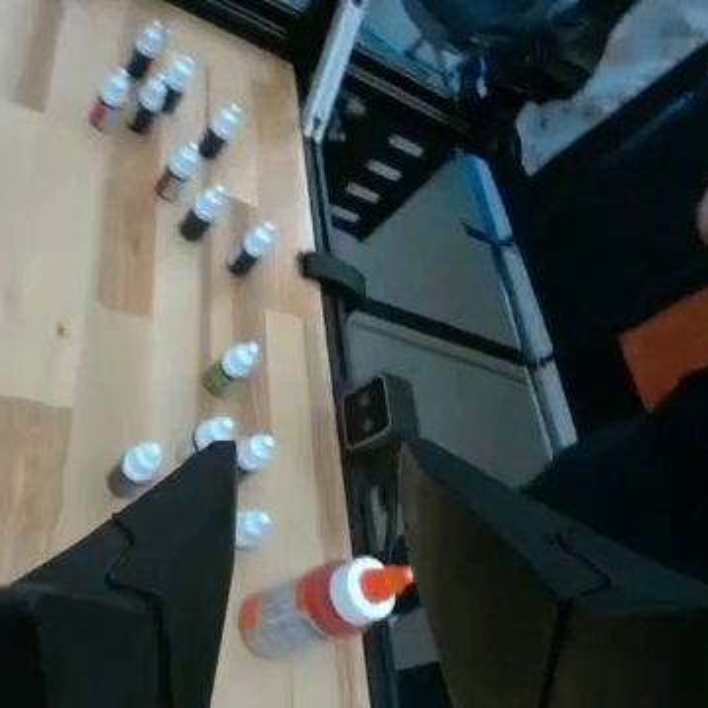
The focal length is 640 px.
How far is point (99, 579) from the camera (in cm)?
6.1
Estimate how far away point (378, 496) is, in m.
0.418
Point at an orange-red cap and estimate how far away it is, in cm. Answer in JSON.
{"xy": [390, 579], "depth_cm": 27.4}
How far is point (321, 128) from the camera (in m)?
0.623
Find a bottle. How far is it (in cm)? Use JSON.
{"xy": [321, 608], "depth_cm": 29.2}
